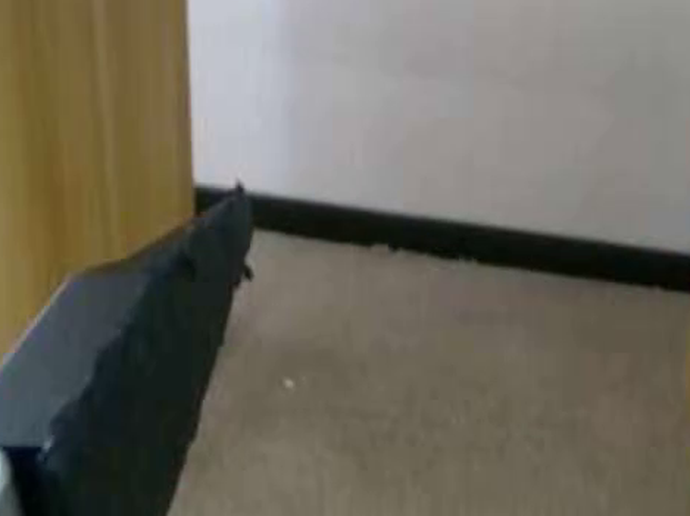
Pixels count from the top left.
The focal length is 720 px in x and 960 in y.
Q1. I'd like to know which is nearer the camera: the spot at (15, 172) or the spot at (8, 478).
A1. the spot at (8, 478)

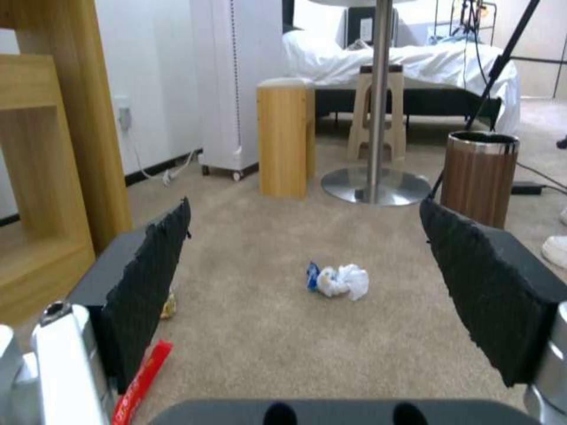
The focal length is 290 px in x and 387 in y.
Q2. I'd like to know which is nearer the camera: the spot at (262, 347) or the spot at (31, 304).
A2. the spot at (262, 347)

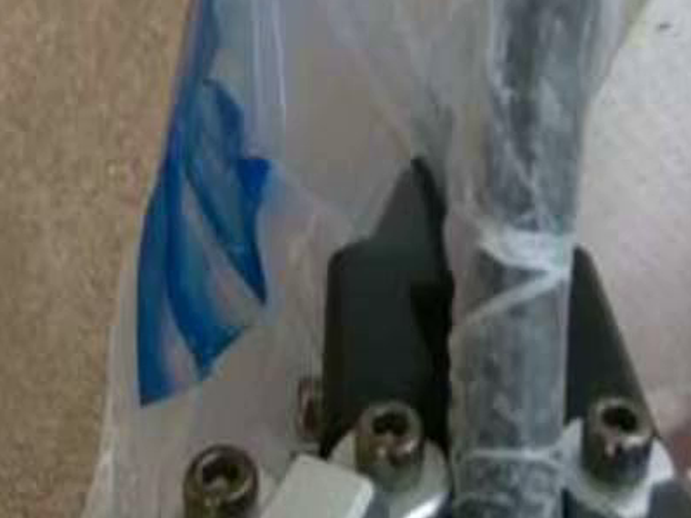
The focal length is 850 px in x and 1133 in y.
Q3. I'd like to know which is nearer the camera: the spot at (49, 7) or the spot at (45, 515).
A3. the spot at (45, 515)

